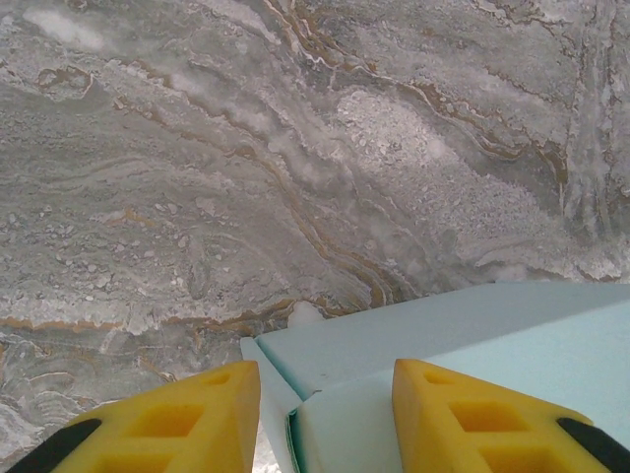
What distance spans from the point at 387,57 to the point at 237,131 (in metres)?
0.102

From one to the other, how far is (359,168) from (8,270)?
173 millimetres

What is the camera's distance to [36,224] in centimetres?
16.8

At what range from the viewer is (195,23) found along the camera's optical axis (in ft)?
0.648

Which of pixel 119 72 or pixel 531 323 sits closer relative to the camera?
pixel 531 323

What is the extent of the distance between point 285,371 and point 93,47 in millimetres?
175

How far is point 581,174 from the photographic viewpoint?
264mm

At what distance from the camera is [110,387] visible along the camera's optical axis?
0.559ft

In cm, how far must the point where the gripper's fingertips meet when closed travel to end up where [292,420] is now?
1.9

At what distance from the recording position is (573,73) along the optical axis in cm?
27.2

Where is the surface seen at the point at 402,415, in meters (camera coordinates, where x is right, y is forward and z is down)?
(0.018, 0.084, 0.039)

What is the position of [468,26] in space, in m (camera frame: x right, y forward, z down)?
(0.096, 0.249, -0.137)

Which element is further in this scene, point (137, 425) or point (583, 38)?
point (583, 38)

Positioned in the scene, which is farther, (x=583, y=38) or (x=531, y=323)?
(x=583, y=38)

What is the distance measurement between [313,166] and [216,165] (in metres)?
0.051

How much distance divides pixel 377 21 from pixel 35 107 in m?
0.186

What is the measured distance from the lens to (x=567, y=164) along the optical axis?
0.262 metres

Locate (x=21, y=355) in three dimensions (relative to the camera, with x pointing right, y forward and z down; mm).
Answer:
(-127, 162, 50)

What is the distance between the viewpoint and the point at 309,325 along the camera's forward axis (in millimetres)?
195

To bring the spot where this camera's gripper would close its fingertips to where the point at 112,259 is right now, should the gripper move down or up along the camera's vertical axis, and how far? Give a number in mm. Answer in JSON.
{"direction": "up", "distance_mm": 25}

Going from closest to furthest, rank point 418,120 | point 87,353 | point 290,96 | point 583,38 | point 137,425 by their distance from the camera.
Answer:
point 137,425 → point 87,353 → point 290,96 → point 418,120 → point 583,38

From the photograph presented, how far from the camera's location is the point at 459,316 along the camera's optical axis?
0.165m

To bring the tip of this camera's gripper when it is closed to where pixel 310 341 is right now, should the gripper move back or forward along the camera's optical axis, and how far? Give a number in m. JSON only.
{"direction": "forward", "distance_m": 0.069}

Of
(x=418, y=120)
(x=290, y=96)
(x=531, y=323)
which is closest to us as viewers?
(x=531, y=323)

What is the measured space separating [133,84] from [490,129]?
8.21 inches

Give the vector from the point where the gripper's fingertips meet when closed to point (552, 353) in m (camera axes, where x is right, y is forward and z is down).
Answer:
(0.075, 0.033, 0.003)

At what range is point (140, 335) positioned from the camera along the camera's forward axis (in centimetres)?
17.6
